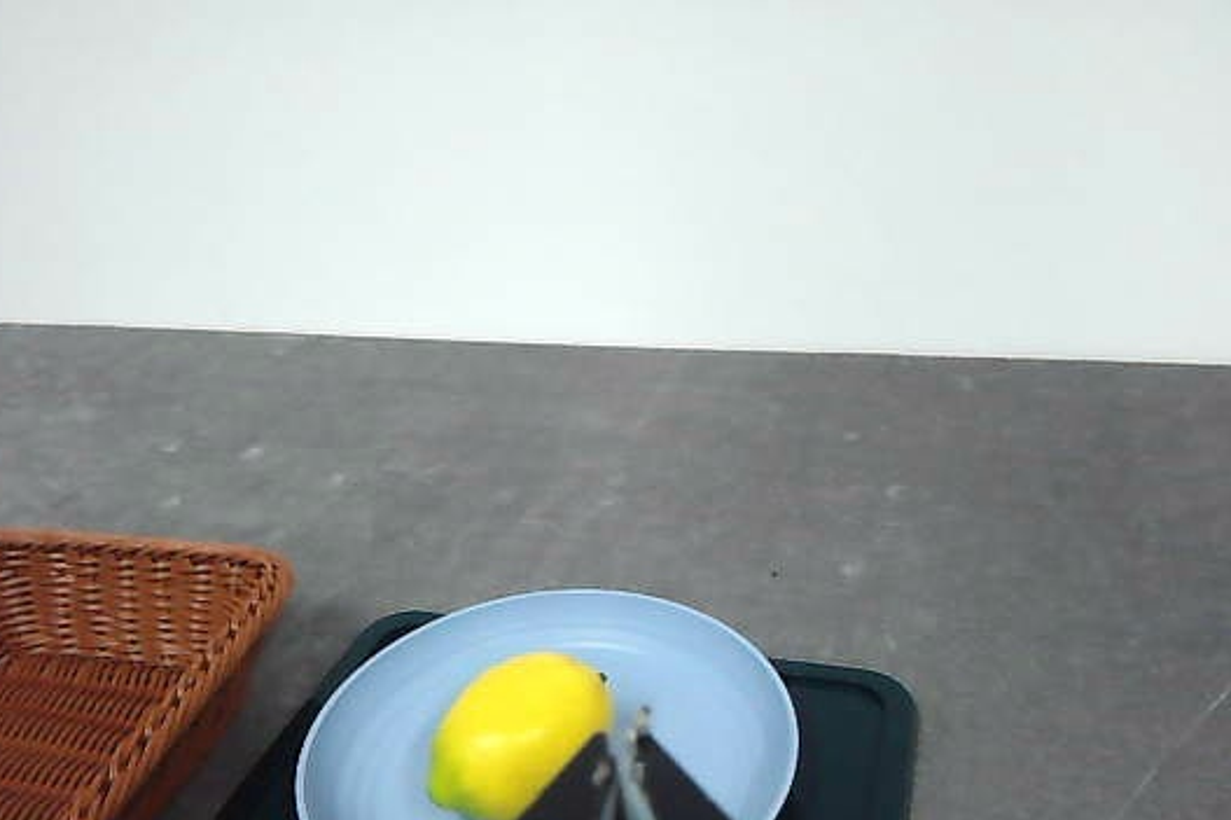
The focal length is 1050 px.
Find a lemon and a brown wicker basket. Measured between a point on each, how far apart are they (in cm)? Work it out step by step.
Lemon: pixel (524, 718), depth: about 38.7 cm
Brown wicker basket: pixel (36, 664), depth: about 50.9 cm
Gap across the image: about 24.5 cm
Depth gap = 50.9 - 38.7 = 12.2 cm
Straight-line distance = sqrt(gap across the image^2 + depth gap^2) = sqrt(24.5^2 + 12.2^2) = 27.4 cm
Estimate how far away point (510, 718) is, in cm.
38.7
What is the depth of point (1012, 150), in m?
0.655
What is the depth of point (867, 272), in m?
0.720
